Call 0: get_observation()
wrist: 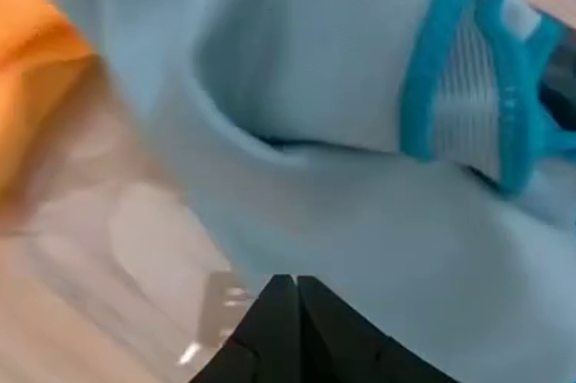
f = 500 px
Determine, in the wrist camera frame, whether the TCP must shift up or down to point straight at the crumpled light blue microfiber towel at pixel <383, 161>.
up
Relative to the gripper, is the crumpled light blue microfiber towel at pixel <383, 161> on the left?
no
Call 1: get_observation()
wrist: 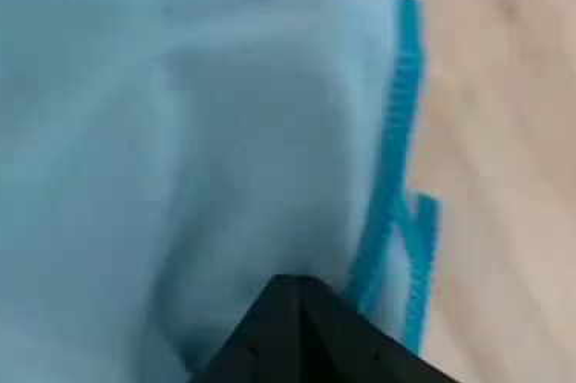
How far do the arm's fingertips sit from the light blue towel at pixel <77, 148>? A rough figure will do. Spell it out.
seven centimetres
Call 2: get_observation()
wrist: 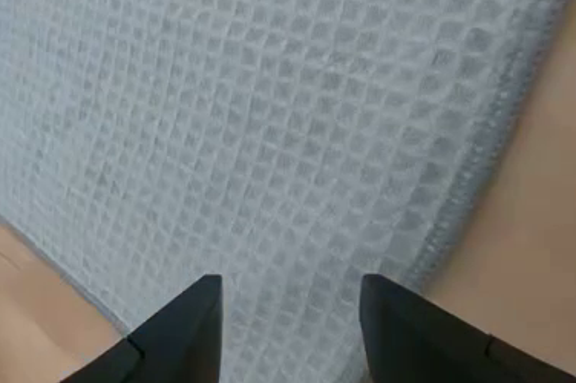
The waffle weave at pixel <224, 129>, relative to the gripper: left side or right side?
left
